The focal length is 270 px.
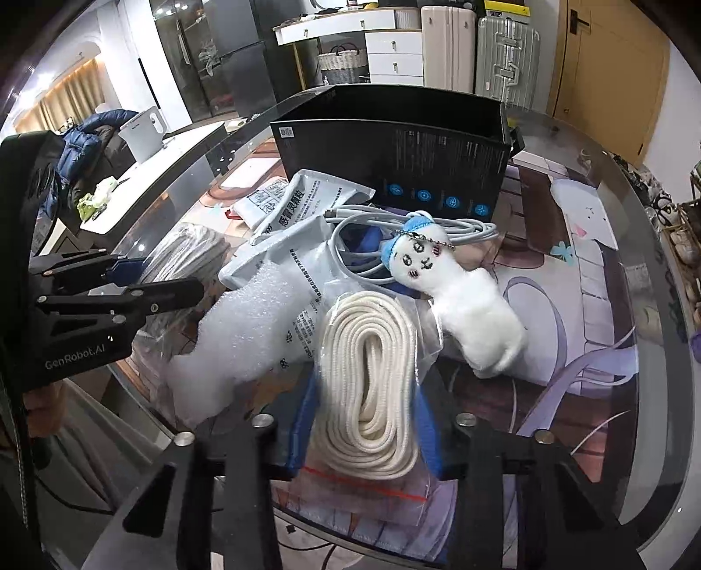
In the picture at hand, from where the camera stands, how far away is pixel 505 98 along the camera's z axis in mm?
1008

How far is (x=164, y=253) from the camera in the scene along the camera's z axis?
0.143 metres

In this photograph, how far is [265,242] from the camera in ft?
0.456

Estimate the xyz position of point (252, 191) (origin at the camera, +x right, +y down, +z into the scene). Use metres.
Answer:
(-0.113, -0.114, 0.240)

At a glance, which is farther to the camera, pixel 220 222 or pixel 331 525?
pixel 220 222

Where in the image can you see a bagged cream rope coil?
(368, 386)

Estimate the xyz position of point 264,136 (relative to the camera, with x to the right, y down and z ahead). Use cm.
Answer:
(-15.0, -25.3, 33.0)

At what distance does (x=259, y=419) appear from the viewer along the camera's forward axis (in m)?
0.076

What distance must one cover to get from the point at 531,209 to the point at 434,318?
16.5 cm

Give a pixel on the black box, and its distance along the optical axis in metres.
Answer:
(394, 149), 0.155 metres

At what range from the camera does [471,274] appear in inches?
4.65

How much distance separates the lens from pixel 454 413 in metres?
0.082

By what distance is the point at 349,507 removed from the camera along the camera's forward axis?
101mm

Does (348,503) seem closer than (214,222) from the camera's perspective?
Yes

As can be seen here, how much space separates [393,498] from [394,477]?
0.020m

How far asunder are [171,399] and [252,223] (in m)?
0.135

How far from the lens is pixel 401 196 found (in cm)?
18.8

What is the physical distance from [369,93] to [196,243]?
0.217m

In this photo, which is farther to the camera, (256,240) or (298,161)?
(298,161)
